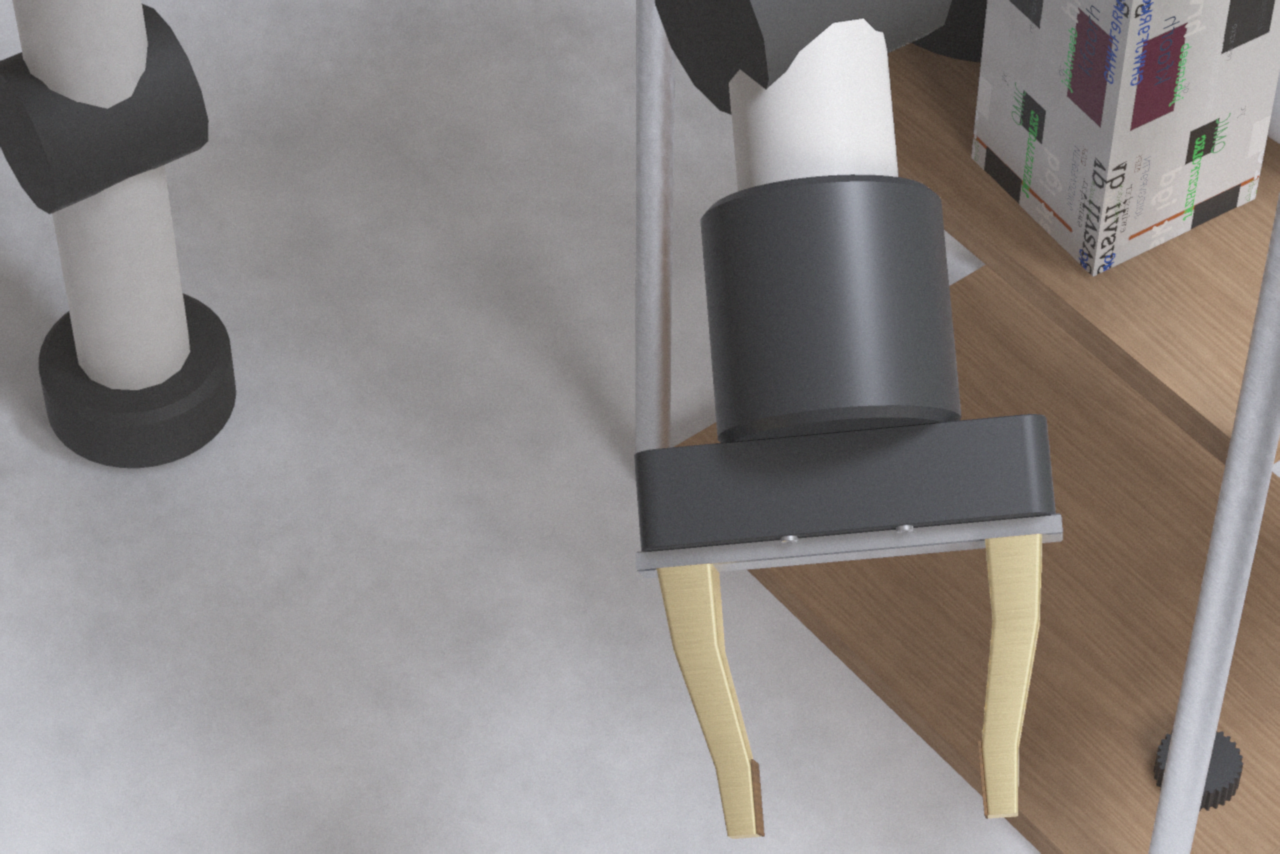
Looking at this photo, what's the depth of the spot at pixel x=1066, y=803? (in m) 1.32m.
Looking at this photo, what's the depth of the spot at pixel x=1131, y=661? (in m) 1.37m.
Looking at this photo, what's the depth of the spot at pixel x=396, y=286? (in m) 1.53m.
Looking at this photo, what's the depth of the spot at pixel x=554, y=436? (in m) 1.47m.
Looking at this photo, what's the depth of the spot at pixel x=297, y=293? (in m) 1.53m.
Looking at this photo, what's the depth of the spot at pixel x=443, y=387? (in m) 1.49m.
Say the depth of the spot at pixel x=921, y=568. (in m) 1.40m.
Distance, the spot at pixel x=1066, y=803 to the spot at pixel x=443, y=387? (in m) 0.35m.
